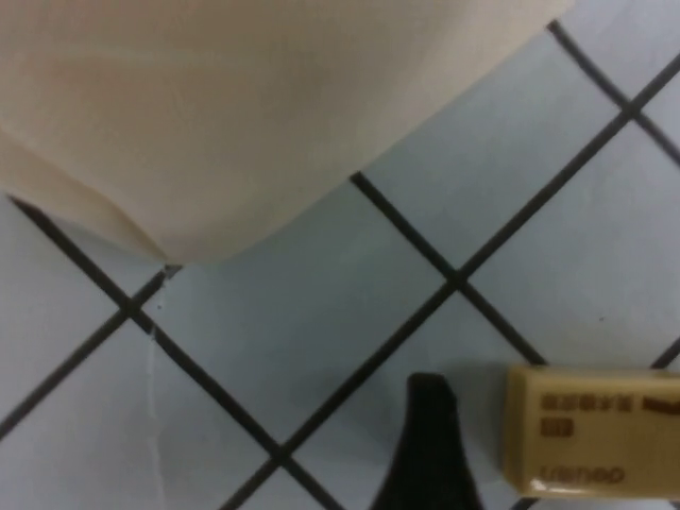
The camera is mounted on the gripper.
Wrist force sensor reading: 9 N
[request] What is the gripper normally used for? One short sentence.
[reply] It is used for grasping and moving objects.
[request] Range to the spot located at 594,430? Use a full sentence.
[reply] The estimated depth of the spot located at 594,430 from the camera is 5.3 in.
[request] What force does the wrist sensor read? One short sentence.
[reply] The wrist force sensor reads 9 N.
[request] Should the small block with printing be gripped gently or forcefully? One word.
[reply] Gently
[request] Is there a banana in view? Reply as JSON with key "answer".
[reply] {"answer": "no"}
